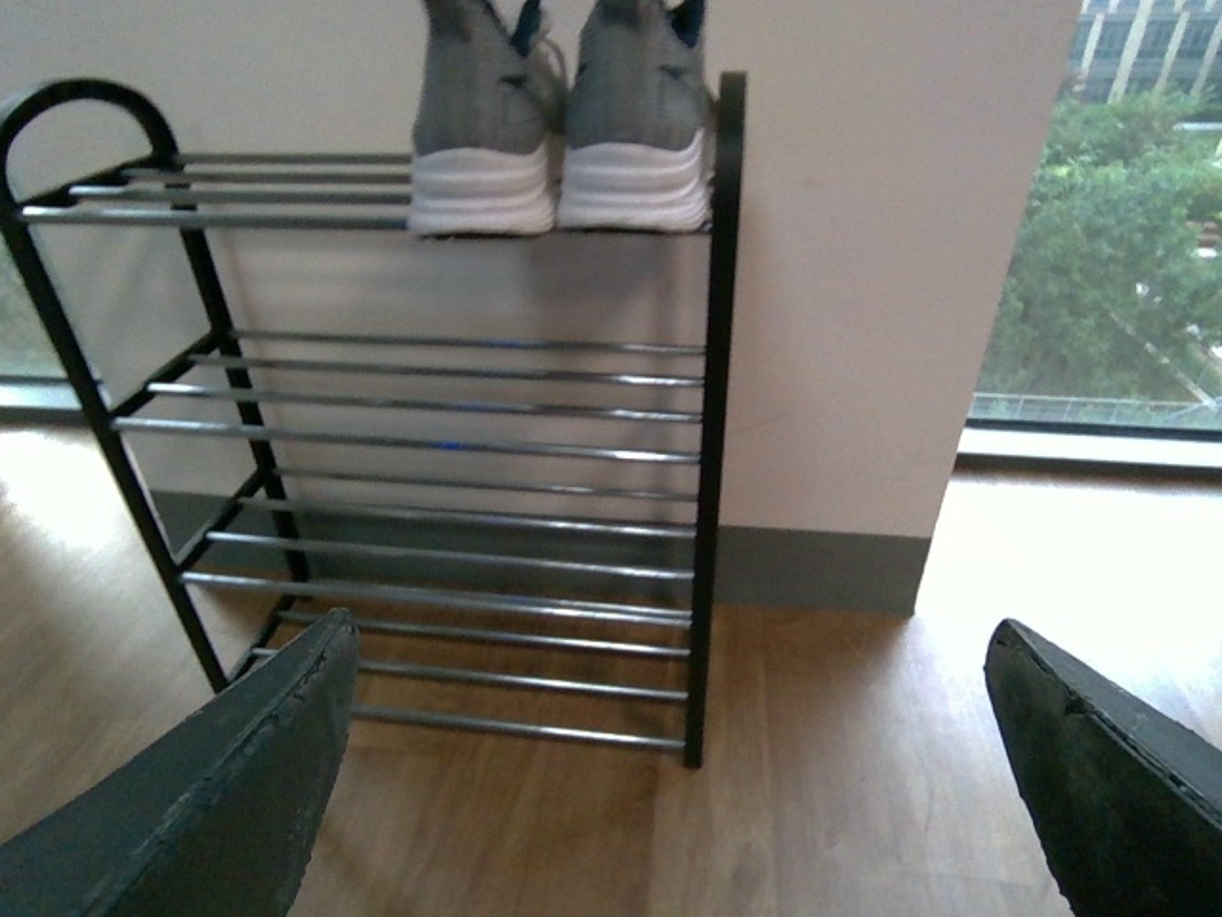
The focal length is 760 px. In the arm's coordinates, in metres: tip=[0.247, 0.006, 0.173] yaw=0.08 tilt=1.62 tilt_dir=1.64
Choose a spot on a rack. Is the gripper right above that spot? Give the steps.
Rack: pixel (716, 421)
Going straight down, the gripper lands: below the image
Gap right in the image ≈ 0.056 m
Gap up in the image ≈ 0.359 m
Image right, in the arm's axes = (cos(yaw), sin(yaw)) = (cos(0.08), sin(0.08)) = (0.997, 0.080)
Image up, in the arm's axes = (-sin(yaw), cos(yaw)) = (-0.080, 0.997)
Move = gap right * image right + gap up * image up = 0.056 * (0.997, 0.080) + 0.359 * (-0.080, 0.997) = (0.027, 0.362) m
New position = tip + move = (0.247, 0.006) + (0.027, 0.362) = (0.274, 0.368) m
Distance to move = sqrt(0.027^2 + 0.362^2) = 0.363 m
Lined up (within 0.02 m)? 0.363 >= 0.02, so no
